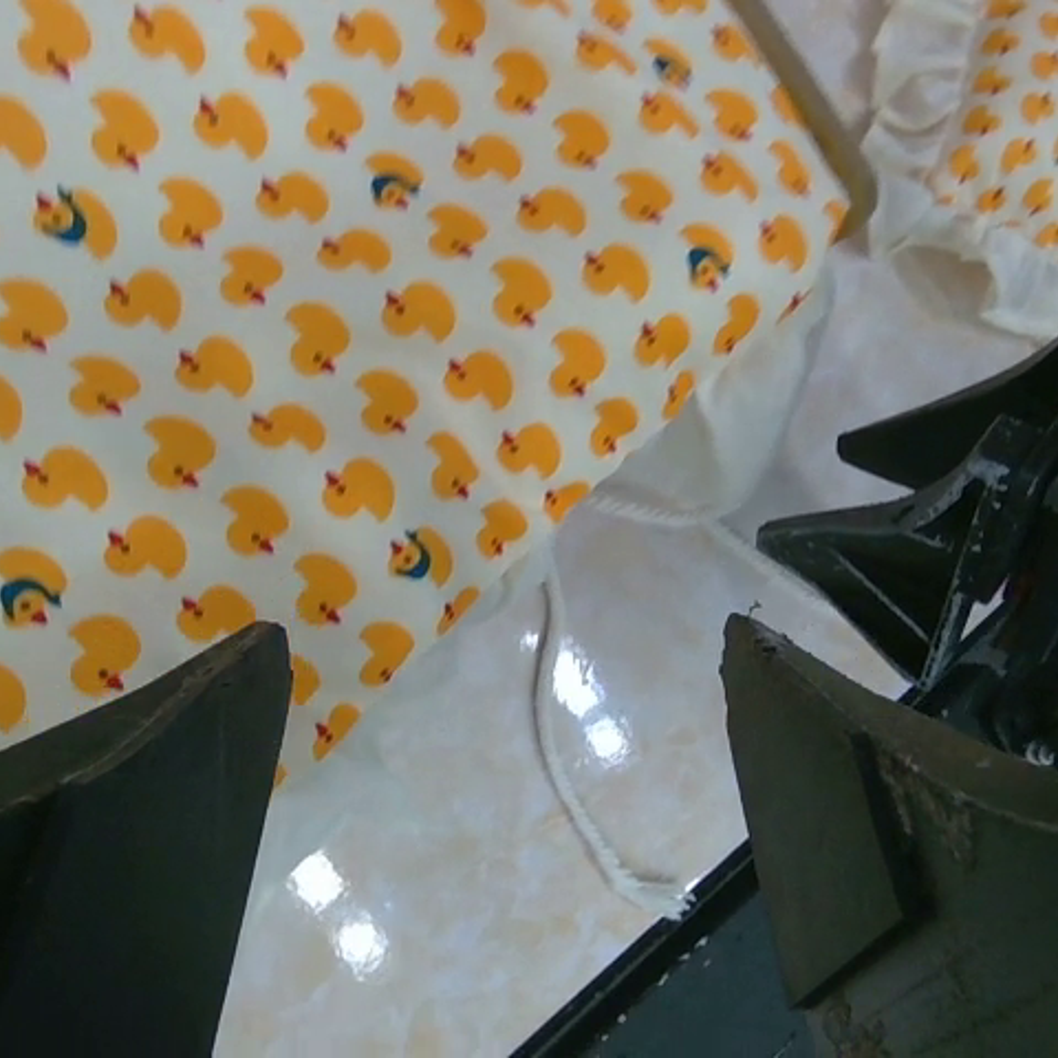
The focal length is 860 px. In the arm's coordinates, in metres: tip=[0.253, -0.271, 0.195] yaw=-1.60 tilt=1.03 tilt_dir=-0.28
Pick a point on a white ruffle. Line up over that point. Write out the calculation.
White ruffle: pixel (1037, 296)
Going straight down, the gripper lands at: (407, 637)
Offset right in the picture ≈ 0.345 m
Offset up in the picture ≈ 0.165 m
Picture right, in the arm's axes = (cos(yaw), sin(yaw)) = (cos(-1.60), sin(-1.60)) = (-0.029, -1.000)
Picture up, in the arm's axes = (-sin(yaw), cos(yaw)) = (1.000, -0.029)
Move = offset right * picture right + offset up * picture up = 0.345 * (-0.029, -1.000) + 0.165 * (1.000, -0.029) = (0.155, -0.350) m
Goal = tip + move = (0.253, -0.271) + (0.155, -0.350) = (0.408, -0.621) m
Length of the move = sqrt(0.155^2 + (-0.350)^2) = 0.383 m
Lined up before moving (within 0.02 m)? 0.383 >= 0.02, so no
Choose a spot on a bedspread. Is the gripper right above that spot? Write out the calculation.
Bedspread: pixel (208, 318)
Going straight down, the gripper lands at: (407, 637)
Offset right in the picture ≈ -0.048 m
Offset up in the picture ≈ 0.072 m
Picture right, in the arm's axes = (cos(yaw), sin(yaw)) = (cos(-1.60), sin(-1.60)) = (-0.029, -1.000)
Picture up, in the arm's axes = (-sin(yaw), cos(yaw)) = (1.000, -0.029)
Move = offset right * picture right + offset up * picture up = -0.048 * (-0.029, -1.000) + 0.072 * (1.000, -0.029) = (0.073, 0.046) m
Goal = tip + move = (0.253, -0.271) + (0.073, 0.046) = (0.326, -0.225) m
Length of the move = sqrt(0.073^2 + 0.046^2) = 0.086 m
Lined up (within 0.02 m)? 0.086 >= 0.02, so no
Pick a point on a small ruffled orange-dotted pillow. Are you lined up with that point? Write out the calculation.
Small ruffled orange-dotted pillow: pixel (1010, 100)
Going straight down, the gripper lands at: (407, 637)
Offset right in the picture ≈ 0.292 m
Offset up in the picture ≈ 0.238 m
Picture right, in the arm's axes = (cos(yaw), sin(yaw)) = (cos(-1.60), sin(-1.60)) = (-0.029, -1.000)
Picture up, in the arm's axes = (-sin(yaw), cos(yaw)) = (1.000, -0.029)
Move = offset right * picture right + offset up * picture up = 0.292 * (-0.029, -1.000) + 0.238 * (1.000, -0.029) = (0.230, -0.299) m
Goal = tip + move = (0.253, -0.271) + (0.230, -0.299) = (0.483, -0.570) m
Length of the move = sqrt(0.230^2 + (-0.299)^2) = 0.377 m
Lined up (within 0.02 m)? 0.377 >= 0.02, so no
